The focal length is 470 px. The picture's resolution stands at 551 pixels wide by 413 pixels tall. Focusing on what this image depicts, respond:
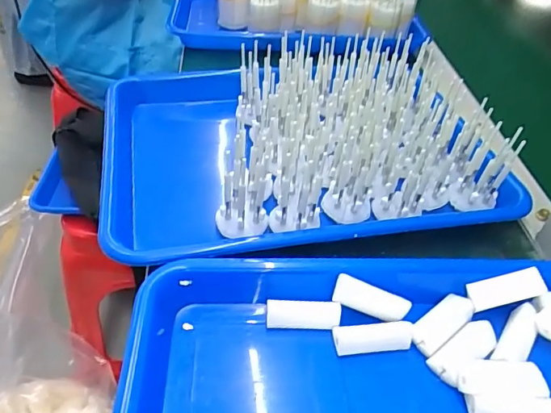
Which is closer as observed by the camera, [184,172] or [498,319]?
[498,319]

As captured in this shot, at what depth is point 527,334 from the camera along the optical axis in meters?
0.292

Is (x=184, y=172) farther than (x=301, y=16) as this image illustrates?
No

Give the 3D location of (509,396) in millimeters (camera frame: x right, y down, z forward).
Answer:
(128, 104, 260)

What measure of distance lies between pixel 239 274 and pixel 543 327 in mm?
191

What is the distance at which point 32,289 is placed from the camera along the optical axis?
32.97 inches

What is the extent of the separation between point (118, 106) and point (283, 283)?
0.901 ft

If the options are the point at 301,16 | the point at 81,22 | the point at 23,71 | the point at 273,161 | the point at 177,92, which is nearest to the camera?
the point at 273,161

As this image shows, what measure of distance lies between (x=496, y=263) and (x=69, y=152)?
710 millimetres

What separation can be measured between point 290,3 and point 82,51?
531 millimetres

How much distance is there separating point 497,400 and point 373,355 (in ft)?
0.228

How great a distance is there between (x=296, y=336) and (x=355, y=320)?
37mm

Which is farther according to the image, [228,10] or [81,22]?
[81,22]

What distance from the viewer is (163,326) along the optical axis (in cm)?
29.6

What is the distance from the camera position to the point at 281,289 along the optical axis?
1.016 feet

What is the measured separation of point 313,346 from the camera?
292 millimetres

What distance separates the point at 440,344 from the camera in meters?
0.290

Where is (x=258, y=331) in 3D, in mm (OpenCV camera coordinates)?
(-10, 78, 295)

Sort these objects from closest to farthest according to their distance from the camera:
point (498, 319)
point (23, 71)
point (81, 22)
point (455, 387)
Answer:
point (455, 387) → point (498, 319) → point (81, 22) → point (23, 71)

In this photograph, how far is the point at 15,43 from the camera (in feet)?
5.876

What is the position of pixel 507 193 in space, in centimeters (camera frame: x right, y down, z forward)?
(18.6, -1.1, 38.0)

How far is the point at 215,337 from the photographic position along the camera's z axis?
29.1 centimetres

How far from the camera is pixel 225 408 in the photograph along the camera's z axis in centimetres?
26.0
